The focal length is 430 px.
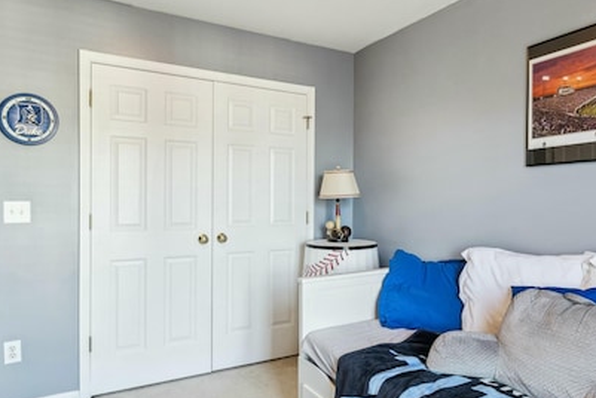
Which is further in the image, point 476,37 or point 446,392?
point 476,37

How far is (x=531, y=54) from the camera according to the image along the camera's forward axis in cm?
210

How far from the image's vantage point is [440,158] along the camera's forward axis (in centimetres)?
261

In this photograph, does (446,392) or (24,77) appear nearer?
(446,392)

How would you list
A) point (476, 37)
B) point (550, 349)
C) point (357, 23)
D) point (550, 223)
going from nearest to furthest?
point (550, 349) < point (550, 223) < point (476, 37) < point (357, 23)

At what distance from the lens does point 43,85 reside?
2333 mm

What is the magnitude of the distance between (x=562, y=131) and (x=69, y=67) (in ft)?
8.36

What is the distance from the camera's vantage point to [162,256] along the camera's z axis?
2657mm

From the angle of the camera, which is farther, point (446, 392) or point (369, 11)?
point (369, 11)

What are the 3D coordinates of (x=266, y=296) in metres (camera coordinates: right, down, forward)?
(-0.22, 0.69, 3.02)

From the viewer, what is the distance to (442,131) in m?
2.60

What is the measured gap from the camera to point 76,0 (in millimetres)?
2429

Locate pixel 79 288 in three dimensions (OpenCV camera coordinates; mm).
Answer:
(-1238, 513, 2406)

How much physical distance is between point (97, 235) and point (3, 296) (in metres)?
0.54

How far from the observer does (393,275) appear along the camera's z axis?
2.25 meters

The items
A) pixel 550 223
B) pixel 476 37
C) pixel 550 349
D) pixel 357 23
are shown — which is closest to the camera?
pixel 550 349

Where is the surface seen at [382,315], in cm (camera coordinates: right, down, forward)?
(43, 59, 215)

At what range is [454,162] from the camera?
252 centimetres

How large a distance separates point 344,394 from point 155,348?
148 cm

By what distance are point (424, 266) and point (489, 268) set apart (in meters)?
0.35

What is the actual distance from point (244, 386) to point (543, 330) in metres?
1.83

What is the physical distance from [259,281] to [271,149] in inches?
36.7

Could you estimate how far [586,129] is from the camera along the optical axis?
1878mm
